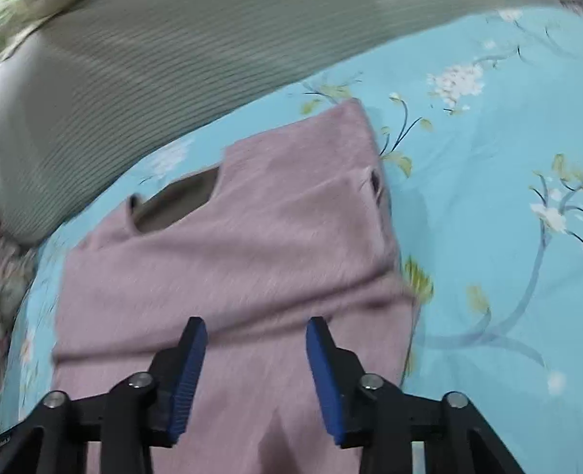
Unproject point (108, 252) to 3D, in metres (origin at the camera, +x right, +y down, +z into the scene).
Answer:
(-0.253, 0.020, 0.357)

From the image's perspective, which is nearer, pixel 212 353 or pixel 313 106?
pixel 212 353

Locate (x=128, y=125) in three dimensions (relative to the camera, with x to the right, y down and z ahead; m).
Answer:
(-0.251, -0.180, 0.393)

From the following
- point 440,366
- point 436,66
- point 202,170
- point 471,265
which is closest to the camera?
point 440,366

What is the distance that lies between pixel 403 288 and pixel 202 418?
17.6 centimetres

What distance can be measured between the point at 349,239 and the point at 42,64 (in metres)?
0.494

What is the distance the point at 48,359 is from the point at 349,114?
562 mm

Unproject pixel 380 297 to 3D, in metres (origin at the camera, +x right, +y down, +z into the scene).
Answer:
(0.057, 0.037, 0.178)

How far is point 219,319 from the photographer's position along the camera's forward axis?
228 mm

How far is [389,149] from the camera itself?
9.96 inches

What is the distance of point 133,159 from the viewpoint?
43.6 cm

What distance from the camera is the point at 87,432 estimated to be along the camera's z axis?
2.07 inches

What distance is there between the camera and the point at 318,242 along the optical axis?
0.217 m

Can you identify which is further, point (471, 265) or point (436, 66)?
point (436, 66)

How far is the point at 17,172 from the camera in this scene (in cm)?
39.0

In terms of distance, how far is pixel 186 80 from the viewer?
0.362 meters

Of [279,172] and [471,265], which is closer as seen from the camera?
[471,265]

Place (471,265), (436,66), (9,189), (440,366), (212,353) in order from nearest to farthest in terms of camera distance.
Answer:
(440,366)
(471,265)
(212,353)
(436,66)
(9,189)

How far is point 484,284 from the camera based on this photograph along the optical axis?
0.161m

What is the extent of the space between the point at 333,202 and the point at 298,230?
0.035 metres

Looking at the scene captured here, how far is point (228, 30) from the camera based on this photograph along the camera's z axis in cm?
32.3

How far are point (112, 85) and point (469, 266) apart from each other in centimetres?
48.0

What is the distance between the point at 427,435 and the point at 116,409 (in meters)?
0.091
